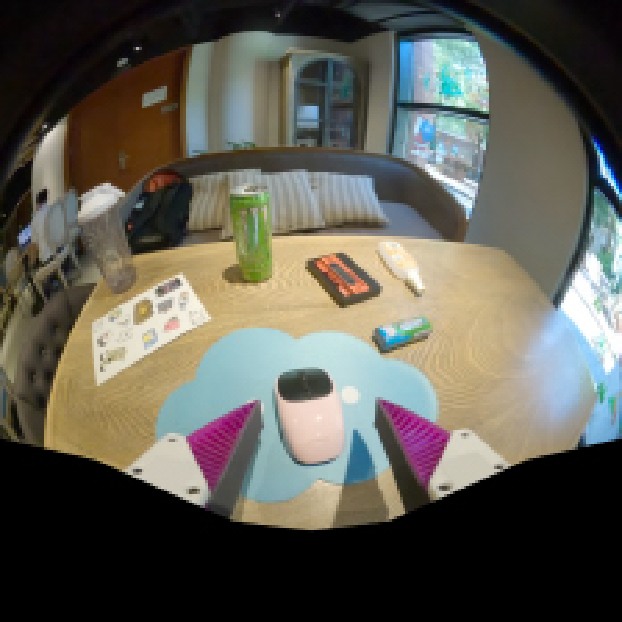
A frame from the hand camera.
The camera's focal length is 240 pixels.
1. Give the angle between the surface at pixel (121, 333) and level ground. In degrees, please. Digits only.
1
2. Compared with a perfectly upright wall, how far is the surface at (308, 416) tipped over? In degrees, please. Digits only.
82
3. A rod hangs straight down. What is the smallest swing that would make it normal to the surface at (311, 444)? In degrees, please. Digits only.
30
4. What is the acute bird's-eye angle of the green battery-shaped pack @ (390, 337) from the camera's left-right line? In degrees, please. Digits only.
20
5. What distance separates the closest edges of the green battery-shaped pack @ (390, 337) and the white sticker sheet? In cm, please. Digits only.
22.7
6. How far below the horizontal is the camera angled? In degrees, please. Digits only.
44
